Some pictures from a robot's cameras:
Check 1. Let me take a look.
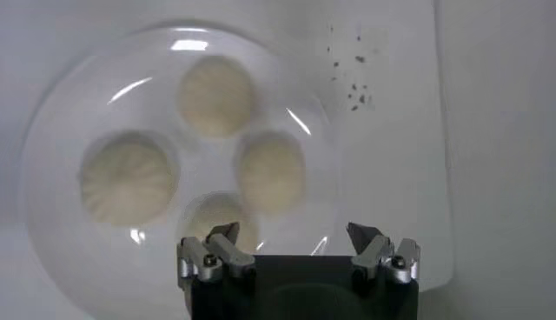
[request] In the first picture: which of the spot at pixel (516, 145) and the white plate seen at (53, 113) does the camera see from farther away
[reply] The spot at pixel (516, 145).
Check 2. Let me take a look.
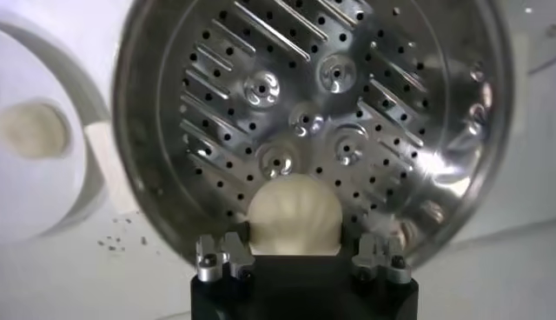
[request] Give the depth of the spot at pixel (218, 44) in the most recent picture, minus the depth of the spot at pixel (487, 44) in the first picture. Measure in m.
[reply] -0.131 meters.
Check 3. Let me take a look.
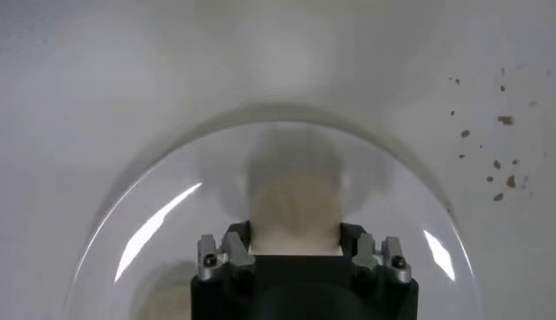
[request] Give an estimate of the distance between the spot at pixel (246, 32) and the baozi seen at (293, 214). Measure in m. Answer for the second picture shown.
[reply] 0.166 meters.
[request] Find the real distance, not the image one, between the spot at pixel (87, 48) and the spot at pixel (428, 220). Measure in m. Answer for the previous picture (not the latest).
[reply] 0.464 meters.
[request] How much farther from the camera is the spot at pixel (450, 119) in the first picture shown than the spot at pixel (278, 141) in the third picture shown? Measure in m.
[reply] 0.219 meters.
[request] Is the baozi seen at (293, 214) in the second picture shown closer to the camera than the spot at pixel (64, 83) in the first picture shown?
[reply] Yep.
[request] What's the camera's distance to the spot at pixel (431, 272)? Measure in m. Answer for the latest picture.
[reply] 0.237 meters.
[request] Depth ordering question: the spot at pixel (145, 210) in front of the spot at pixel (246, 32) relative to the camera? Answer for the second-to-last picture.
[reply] Yep.
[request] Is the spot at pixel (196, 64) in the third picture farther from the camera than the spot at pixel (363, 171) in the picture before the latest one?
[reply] Nope.
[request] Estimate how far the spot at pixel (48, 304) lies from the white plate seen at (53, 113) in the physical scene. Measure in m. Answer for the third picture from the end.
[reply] 0.179 meters.
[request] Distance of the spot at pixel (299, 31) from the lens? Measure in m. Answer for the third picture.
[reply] 0.251 meters.
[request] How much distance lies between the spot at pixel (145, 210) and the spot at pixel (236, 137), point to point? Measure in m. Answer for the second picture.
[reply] 0.105 meters.
